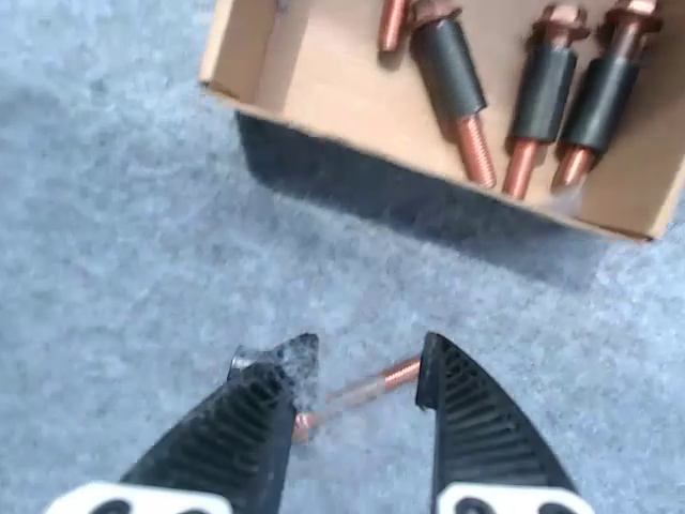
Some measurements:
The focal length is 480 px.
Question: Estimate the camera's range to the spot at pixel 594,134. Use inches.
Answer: 7.2 in

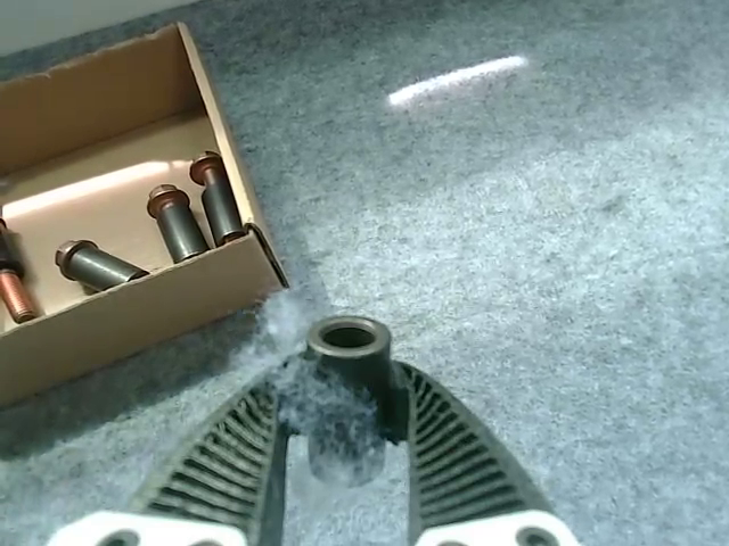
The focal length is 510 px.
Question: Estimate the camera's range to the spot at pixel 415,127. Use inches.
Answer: 11.3 in

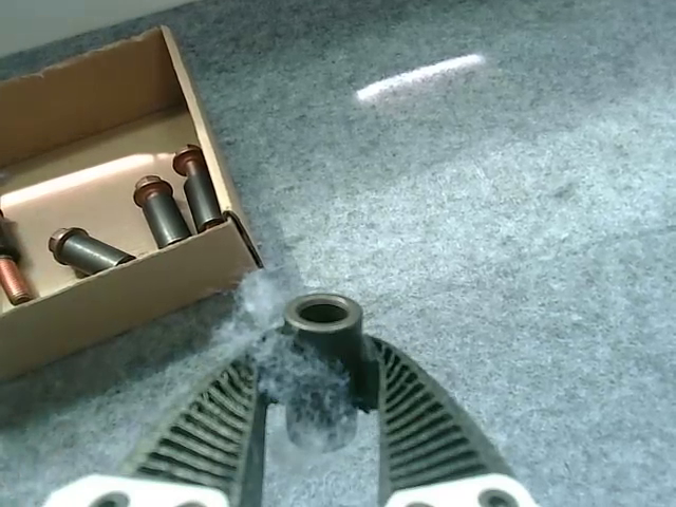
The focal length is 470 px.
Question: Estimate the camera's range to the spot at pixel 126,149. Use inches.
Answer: 11.7 in

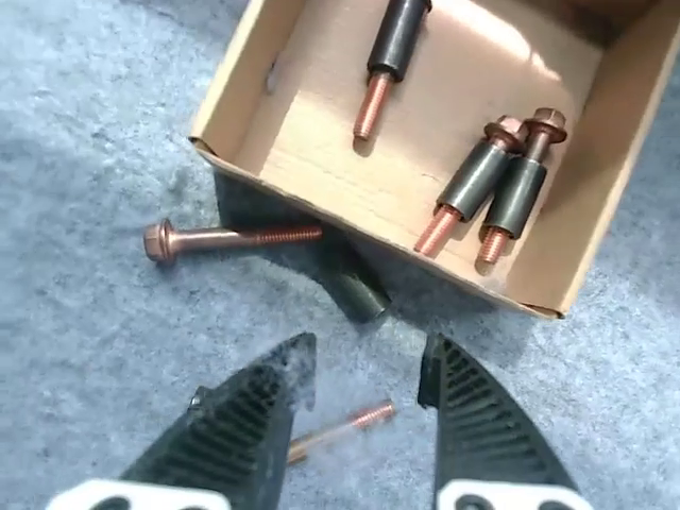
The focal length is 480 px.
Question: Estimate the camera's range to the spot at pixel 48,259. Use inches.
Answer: 8.1 in

